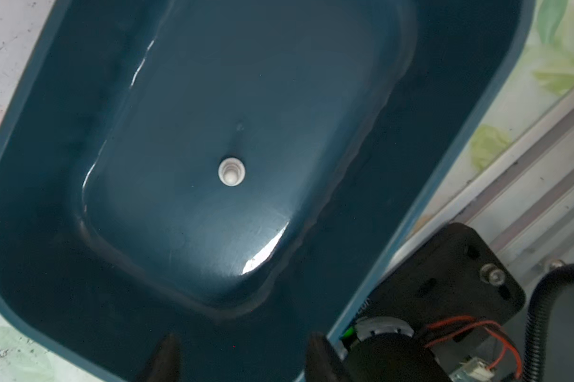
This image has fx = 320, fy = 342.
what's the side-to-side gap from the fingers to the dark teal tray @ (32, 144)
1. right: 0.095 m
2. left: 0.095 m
2

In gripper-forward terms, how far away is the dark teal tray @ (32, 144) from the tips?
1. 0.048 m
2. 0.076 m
2

